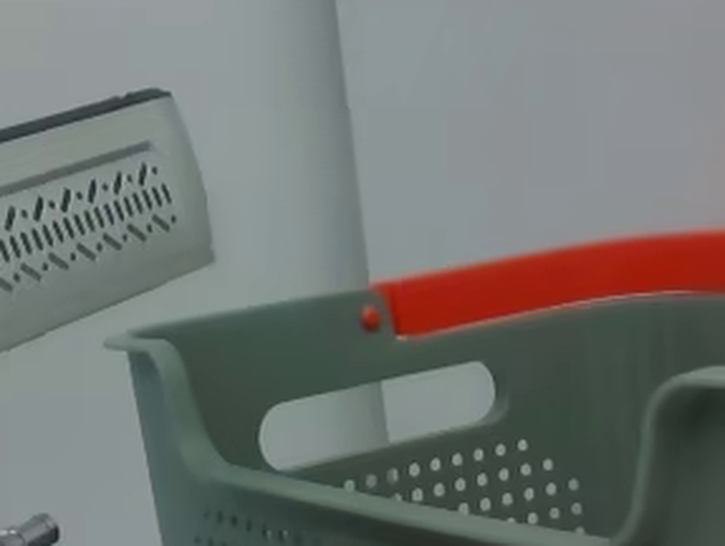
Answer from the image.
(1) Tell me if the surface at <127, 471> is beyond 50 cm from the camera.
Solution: yes
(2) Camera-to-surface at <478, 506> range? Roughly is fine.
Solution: 61 cm
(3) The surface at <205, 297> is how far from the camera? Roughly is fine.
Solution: 89 cm
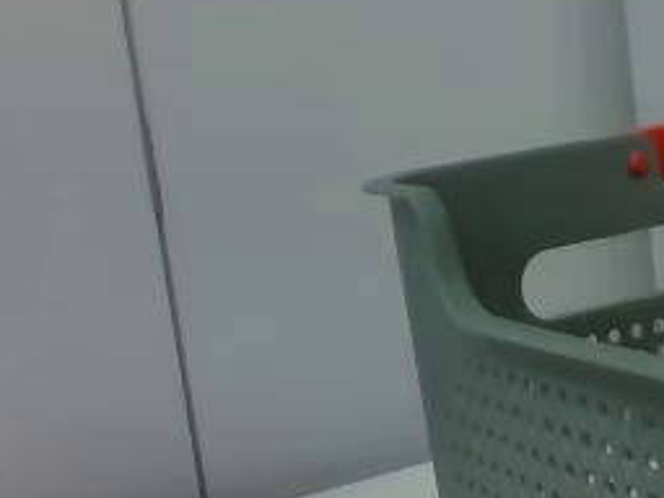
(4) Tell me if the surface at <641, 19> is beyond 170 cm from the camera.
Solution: no
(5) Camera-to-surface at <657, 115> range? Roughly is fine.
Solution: 85 cm
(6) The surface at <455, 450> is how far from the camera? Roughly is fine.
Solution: 49 cm
